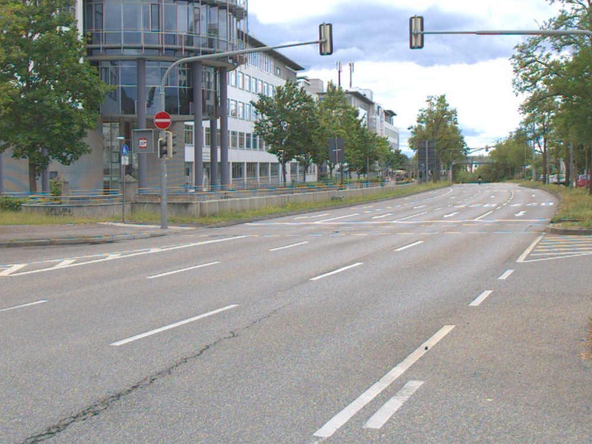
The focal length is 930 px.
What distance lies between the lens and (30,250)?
984 inches

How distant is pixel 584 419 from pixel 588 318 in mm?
4462

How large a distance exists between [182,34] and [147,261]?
47598mm

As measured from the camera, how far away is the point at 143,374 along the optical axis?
25.9 feet

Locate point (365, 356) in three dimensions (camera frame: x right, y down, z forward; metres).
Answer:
(0.63, 1.16, 8.58)

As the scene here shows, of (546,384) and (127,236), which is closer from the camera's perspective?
(546,384)

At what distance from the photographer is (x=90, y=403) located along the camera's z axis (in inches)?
275

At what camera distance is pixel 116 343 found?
9.55m

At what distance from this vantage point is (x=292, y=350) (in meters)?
8.97

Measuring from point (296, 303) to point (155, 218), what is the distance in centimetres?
2433

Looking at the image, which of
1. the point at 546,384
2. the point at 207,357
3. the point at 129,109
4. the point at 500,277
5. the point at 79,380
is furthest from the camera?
the point at 129,109

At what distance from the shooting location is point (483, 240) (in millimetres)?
23663

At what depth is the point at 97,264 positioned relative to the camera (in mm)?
19958

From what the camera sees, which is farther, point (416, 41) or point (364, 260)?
point (416, 41)

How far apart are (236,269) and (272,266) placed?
744 mm

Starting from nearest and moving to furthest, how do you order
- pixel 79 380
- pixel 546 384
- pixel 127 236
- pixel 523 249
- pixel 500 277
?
pixel 546 384 < pixel 79 380 < pixel 500 277 < pixel 523 249 < pixel 127 236

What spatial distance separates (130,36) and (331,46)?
125ft

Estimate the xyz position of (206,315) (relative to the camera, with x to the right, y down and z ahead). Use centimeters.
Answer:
(-110, 109, 1140)

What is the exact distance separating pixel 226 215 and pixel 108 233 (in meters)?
9.31

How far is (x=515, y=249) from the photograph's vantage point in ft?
67.1

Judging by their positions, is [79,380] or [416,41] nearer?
[79,380]

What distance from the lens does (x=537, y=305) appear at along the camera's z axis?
11603 mm

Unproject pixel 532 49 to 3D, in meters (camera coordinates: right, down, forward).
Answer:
(12.50, -8.66, 49.20)
